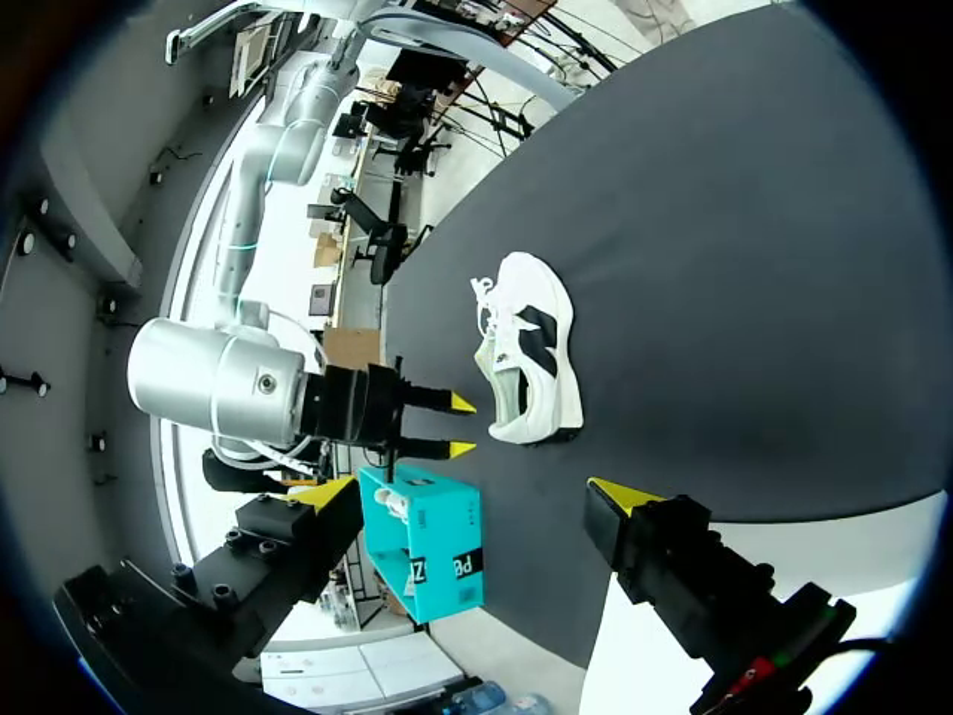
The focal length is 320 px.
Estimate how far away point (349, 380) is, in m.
0.275
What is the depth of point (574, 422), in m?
0.404
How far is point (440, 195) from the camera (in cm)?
273.2
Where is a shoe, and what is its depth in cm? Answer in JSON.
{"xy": [529, 365], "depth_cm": 38.5}
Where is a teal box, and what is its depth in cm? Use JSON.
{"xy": [434, 544], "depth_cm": 51.6}
